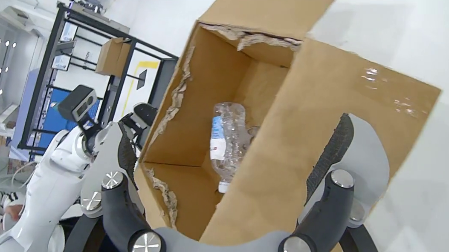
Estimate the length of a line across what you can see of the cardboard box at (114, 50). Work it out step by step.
Physical size ~ 22.7 cm
Edges: (108, 75), (118, 37)
Apparent size = sqrt((118 - 108)**2 + (75 - 37)**2) = 39 px
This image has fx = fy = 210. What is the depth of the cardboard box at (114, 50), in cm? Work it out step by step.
Depth = focal length * physical size / apparent size = 210 * 22.7 / 39 = 122.2 cm
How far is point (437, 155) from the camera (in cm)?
21.4
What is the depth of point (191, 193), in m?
0.381
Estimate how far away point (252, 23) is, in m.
0.264
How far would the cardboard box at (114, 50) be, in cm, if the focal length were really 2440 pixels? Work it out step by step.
Depth = focal length * physical size / apparent size = 2440 * 22.7 / 39 = 1420.2 cm
